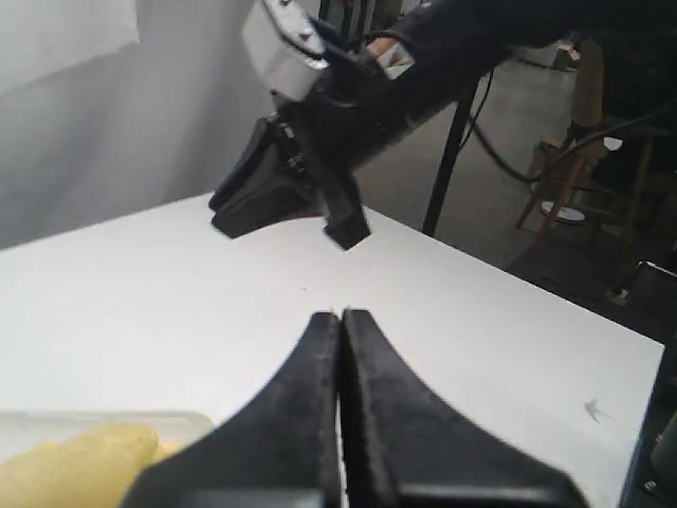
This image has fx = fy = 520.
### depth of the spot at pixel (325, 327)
0.105 m

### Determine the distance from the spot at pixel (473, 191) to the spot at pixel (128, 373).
2.783 m

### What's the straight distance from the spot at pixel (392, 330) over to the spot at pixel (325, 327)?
0.546 m

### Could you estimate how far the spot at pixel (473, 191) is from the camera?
3.075 m

